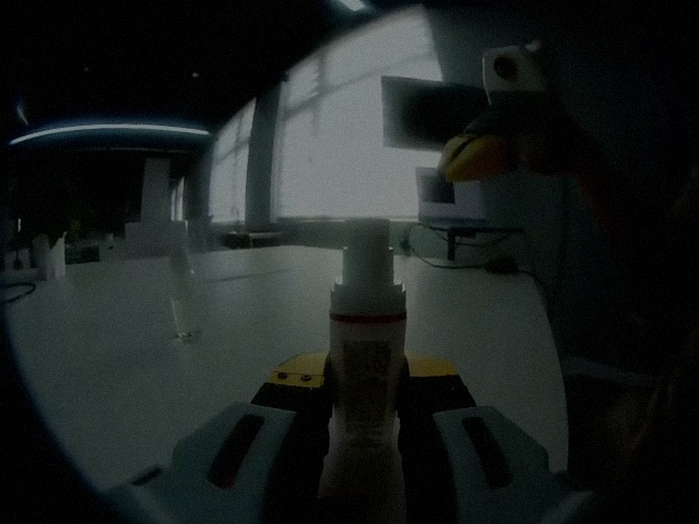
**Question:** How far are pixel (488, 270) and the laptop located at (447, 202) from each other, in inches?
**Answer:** Around 17.5in, point to point.

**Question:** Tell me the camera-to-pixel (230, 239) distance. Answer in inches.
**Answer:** It's about 80.3in away.

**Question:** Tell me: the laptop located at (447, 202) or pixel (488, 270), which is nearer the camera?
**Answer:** Pretty sure it's pixel (488, 270).

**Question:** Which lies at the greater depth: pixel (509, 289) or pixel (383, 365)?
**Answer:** Pixel (509, 289) is the farther one.

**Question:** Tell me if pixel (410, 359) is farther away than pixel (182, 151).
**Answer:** No

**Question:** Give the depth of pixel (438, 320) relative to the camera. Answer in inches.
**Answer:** 10.4in or so.

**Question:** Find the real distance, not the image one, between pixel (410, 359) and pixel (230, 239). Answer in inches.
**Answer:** It comes to 91.8in.

